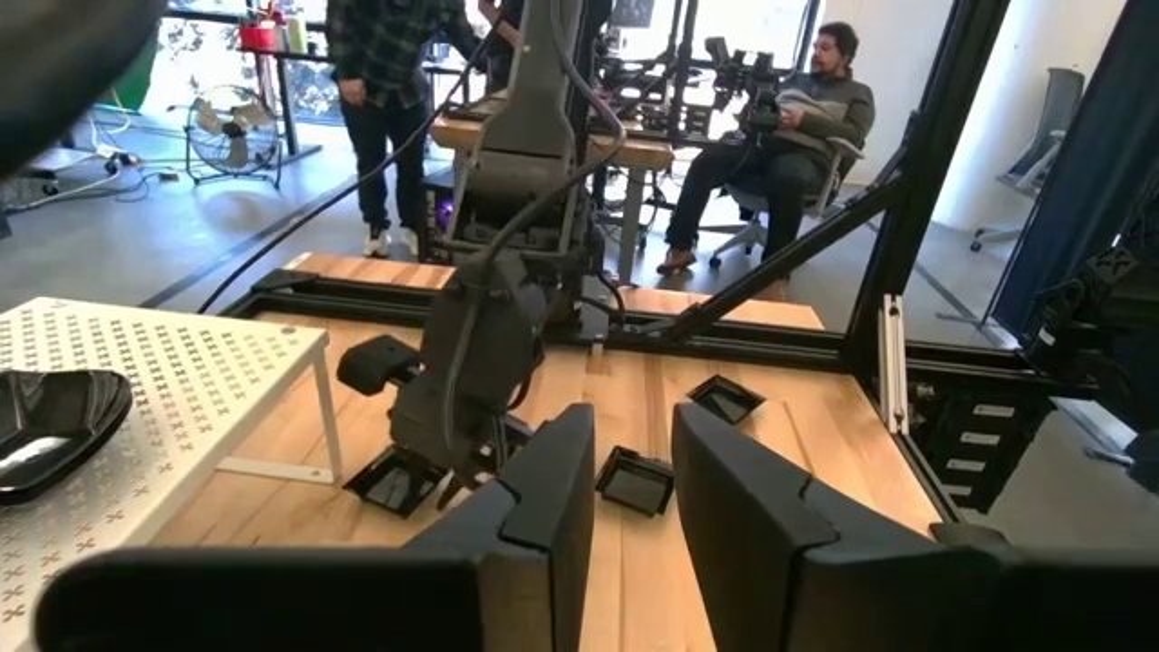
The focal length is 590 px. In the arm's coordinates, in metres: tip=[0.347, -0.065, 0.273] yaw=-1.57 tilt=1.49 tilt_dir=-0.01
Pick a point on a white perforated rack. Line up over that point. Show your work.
White perforated rack: pixel (210, 368)
Spot straight below the gripper: below the picture
Gap right in the picture ~ -0.239 m
Gap up in the picture ~ 0.232 m
Picture right, in the arm's axes = (cos(yaw), sin(yaw)) = (cos(-1.57), sin(-1.57)) = (0.001, -1.000)
Picture up, in the arm's axes = (-sin(yaw), cos(yaw)) = (1.000, 0.001)
Move = gap right * picture right + gap up * picture up = -0.239 * (0.001, -1.000) + 0.232 * (1.000, 0.001) = (0.232, 0.239) m
New position = tip + move = (0.347, -0.065) + (0.232, 0.239) = (0.579, 0.174) m
Length of the move = sqrt(0.232**2 + 0.239**2) = 0.333 m
Already lined up (within 0.02 m)? 0.333 >= 0.02, so no
